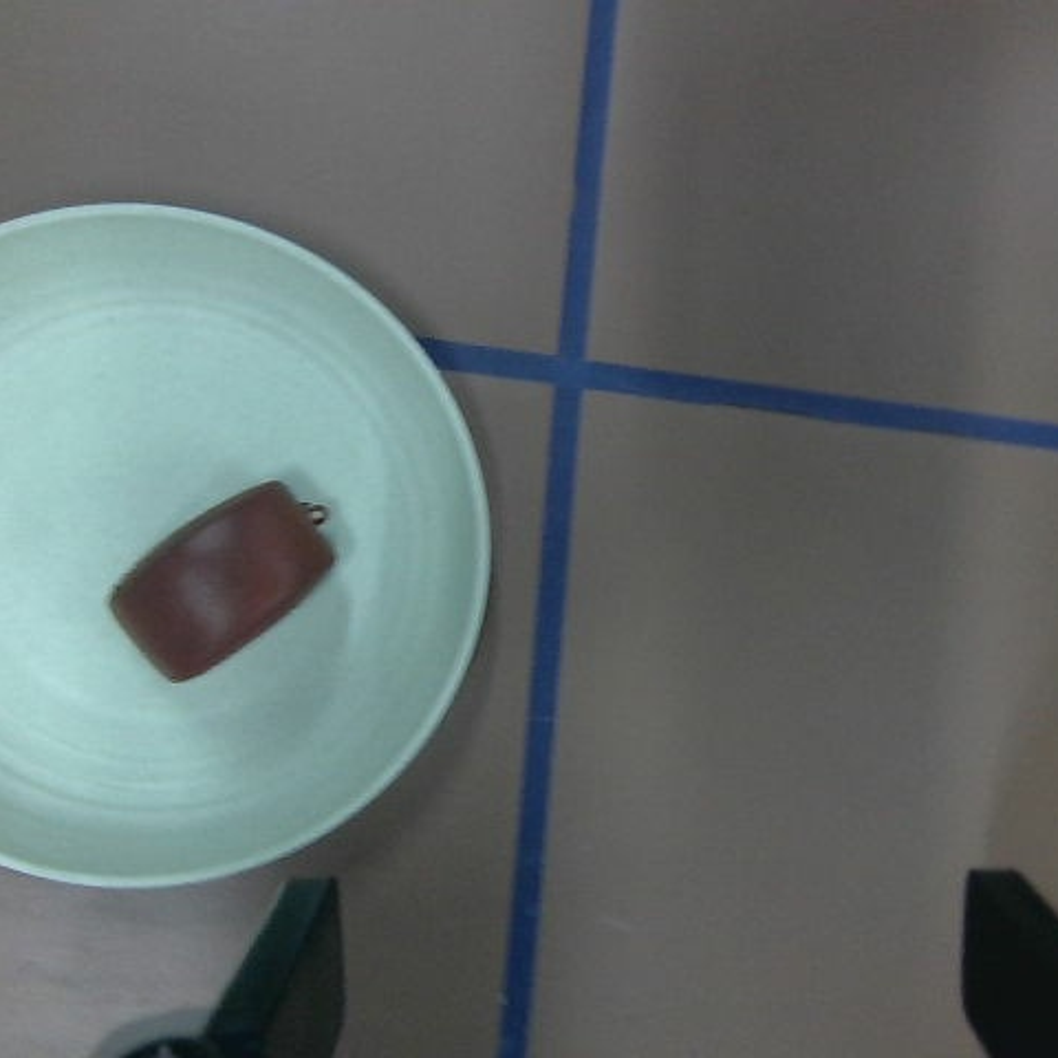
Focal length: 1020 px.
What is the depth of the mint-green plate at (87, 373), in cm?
30.1
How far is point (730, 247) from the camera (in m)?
0.354
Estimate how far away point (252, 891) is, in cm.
32.7
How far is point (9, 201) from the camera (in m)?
0.314
